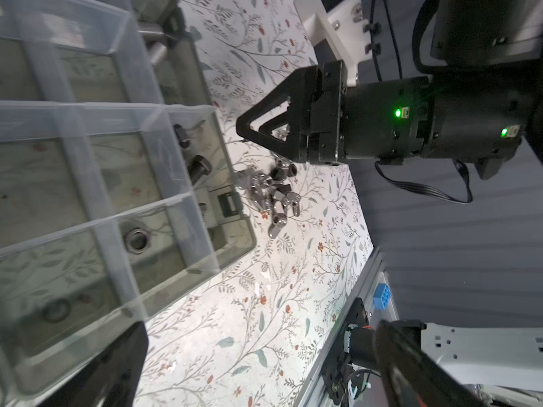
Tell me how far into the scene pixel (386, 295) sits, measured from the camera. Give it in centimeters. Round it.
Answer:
62
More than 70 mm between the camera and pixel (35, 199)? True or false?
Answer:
True.
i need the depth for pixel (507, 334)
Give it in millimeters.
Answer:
309
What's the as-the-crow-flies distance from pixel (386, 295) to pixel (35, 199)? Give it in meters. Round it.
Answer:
0.70
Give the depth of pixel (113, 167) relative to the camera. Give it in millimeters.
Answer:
204
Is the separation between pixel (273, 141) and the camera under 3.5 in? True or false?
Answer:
False.
